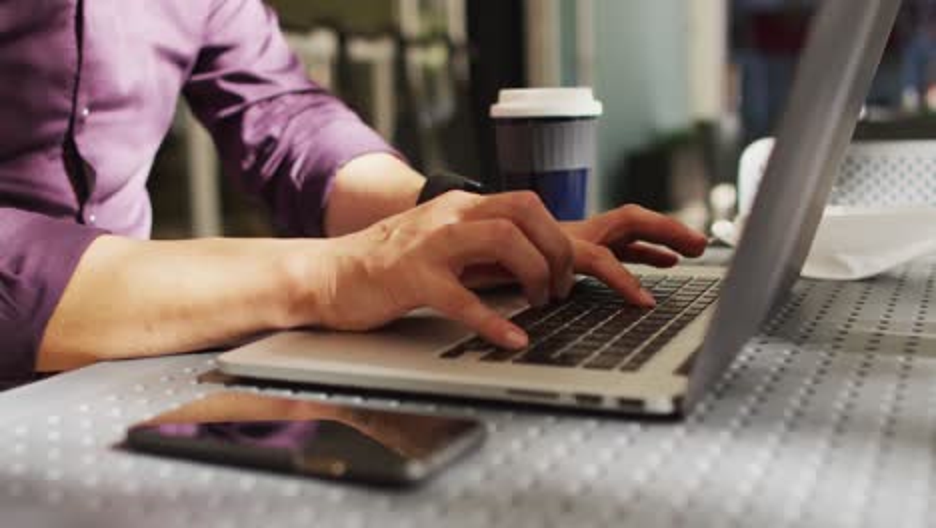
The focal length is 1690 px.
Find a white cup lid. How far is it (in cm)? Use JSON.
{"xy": [547, 103], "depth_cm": 121.3}
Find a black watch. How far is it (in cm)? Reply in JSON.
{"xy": [447, 185], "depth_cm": 129.8}
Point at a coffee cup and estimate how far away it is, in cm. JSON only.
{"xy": [549, 145], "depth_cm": 122.2}
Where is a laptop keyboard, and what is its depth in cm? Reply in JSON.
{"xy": [601, 327], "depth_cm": 102.3}
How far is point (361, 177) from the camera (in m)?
1.511
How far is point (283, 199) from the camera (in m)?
1.605
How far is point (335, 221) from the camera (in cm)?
153.2
